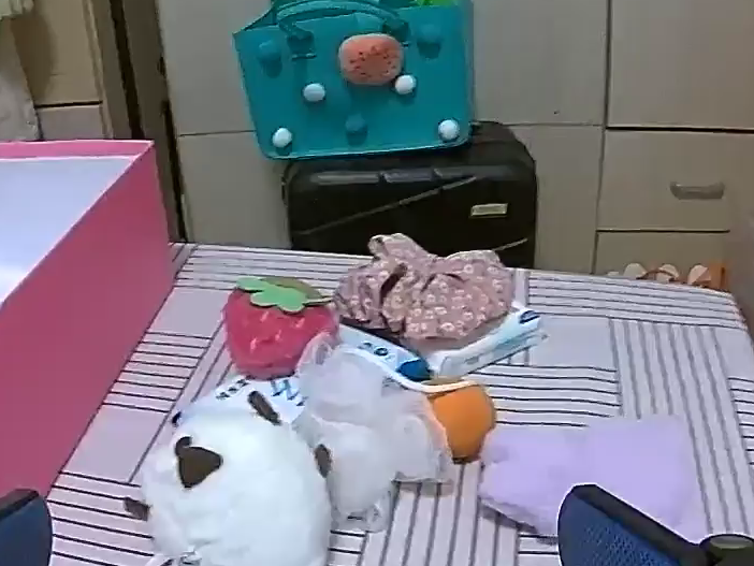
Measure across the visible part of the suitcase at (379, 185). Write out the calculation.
Physical span ≈ 34.7 cm
Opposite edges: (285, 178), (536, 197)
Span in the image = √((536 − 285)² + (197 − 178)²) = 252 px
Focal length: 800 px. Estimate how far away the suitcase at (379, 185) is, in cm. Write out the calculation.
Depth = focal length × physical span / span in the image = 800 × 34.7 / 252 = 110.2 cm
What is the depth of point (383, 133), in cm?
106.5
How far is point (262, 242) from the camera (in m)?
1.39
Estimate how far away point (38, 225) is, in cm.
56.8
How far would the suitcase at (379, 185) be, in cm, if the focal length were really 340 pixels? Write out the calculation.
Depth = focal length × physical span / span in the image = 340 × 34.7 / 252 = 46.8 cm
